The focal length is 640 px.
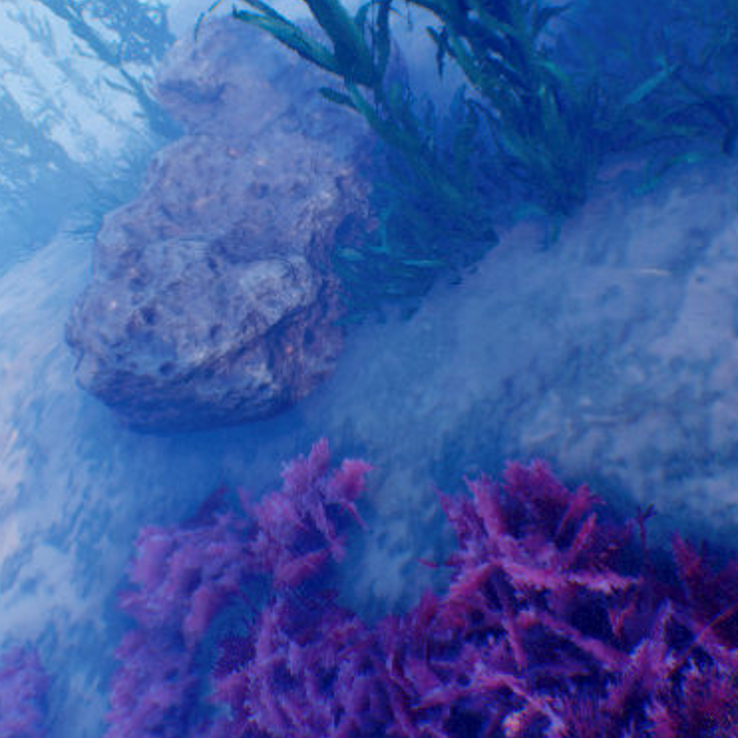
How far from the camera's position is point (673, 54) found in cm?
613

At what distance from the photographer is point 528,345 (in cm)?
573

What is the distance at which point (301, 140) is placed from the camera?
8004 mm

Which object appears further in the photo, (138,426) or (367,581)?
(138,426)

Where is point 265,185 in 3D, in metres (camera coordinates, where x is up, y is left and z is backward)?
(2.42, 1.36, -7.93)

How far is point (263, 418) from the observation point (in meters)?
7.47

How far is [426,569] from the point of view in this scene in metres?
5.02

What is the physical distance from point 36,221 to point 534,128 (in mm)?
13218

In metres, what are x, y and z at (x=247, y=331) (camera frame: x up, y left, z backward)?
(0.45, 1.34, -6.87)

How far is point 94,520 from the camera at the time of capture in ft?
27.2

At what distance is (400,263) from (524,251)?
51.9 inches

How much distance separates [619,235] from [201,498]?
16.5 feet

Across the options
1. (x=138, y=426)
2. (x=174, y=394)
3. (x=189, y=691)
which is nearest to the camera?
(x=189, y=691)

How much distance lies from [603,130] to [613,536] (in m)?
3.65

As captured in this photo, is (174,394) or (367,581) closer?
(367,581)

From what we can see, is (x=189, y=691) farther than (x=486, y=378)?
Yes

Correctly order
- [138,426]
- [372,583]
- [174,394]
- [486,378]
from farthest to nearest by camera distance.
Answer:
1. [138,426]
2. [174,394]
3. [486,378]
4. [372,583]

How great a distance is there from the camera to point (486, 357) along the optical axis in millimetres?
5941

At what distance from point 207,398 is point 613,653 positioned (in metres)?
4.82

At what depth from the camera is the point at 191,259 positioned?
7.14 metres

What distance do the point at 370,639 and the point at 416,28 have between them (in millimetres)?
8377

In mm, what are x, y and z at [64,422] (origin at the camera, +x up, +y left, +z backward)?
(-728, 4433, -9089)

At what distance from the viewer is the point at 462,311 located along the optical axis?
21.4 ft
